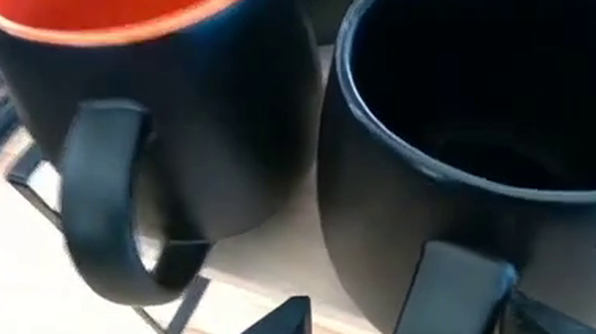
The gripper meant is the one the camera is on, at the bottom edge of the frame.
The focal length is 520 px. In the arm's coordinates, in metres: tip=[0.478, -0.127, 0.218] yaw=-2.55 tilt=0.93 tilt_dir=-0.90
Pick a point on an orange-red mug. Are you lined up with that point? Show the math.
Orange-red mug: at (124, 54)
Spot straight below the gripper: (411, 318)
Offset right in the picture: about -0.066 m
Offset up in the picture: about 0.058 m
Picture right, in the arm's axes = (cos(yaw), sin(yaw)) = (cos(-2.55), sin(-2.55)) = (-0.830, -0.558)
Picture up, in the arm's axes = (-sin(yaw), cos(yaw)) = (0.558, -0.830)
Move = offset right * picture right + offset up * picture up = -0.066 * (-0.830, -0.558) + 0.058 * (0.558, -0.830) = (0.087, -0.011) m
Target = tip + move = (0.478, -0.127) + (0.087, -0.011) = (0.565, -0.138) m
Length of the move = sqrt(0.087^2 + (-0.011)^2) = 0.088 m
Lined up (within 0.02 m)? 0.088 >= 0.02, so no
